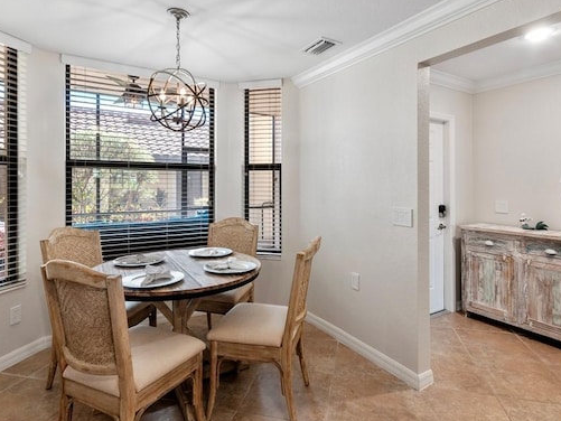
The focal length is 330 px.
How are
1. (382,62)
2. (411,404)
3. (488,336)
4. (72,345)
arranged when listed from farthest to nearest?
1. (488,336)
2. (382,62)
3. (411,404)
4. (72,345)

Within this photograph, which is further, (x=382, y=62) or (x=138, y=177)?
(x=138, y=177)

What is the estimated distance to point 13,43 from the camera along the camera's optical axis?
2.59 m

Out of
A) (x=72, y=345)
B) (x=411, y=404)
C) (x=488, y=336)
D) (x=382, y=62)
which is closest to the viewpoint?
(x=72, y=345)

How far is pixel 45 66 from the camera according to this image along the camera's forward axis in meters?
2.84

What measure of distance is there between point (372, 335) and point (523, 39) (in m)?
2.64

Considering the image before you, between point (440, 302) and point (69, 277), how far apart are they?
11.6 ft

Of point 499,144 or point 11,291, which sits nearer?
point 11,291

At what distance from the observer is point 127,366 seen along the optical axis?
1.49 meters

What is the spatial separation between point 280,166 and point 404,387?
2.31m

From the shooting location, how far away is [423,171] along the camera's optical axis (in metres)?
2.27

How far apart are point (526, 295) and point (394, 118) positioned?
2071 millimetres

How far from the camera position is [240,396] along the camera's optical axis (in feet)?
7.22

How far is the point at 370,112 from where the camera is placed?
2.62 meters

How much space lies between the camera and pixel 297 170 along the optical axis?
140 inches

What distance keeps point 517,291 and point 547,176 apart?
1.15 metres

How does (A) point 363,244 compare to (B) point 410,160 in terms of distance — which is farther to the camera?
(A) point 363,244

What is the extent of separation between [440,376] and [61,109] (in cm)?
374

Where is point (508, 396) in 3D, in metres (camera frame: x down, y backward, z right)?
(1.21, -2.14, 1.48)

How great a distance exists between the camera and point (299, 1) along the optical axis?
201 centimetres

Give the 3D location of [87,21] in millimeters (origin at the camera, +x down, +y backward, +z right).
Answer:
(-1299, -2316, -1321)

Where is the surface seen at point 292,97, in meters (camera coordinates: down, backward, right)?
(-1.19, -3.51, 0.14)

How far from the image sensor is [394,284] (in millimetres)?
2445
